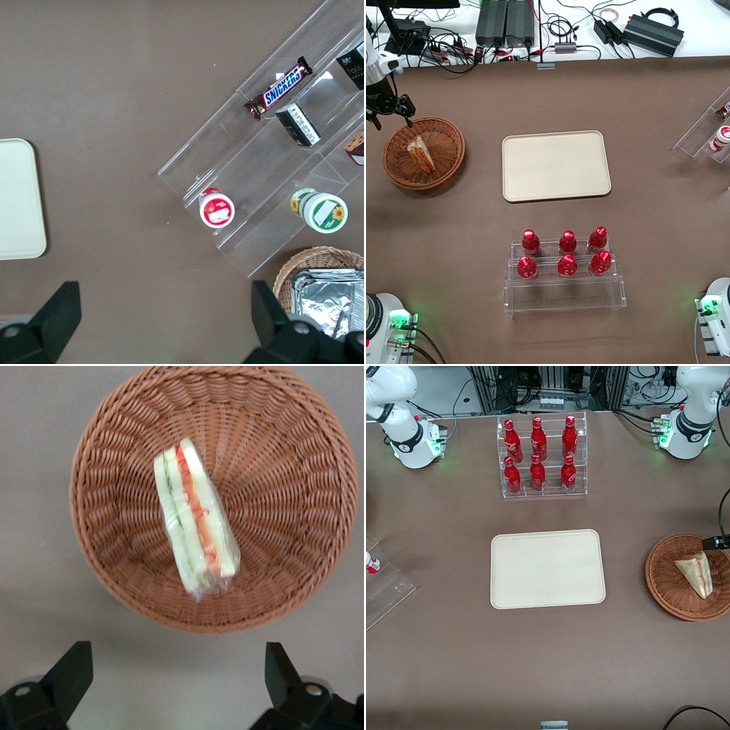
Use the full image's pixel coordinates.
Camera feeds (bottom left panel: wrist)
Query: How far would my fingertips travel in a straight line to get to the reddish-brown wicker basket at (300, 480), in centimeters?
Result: 24.2 cm from the fingertips.
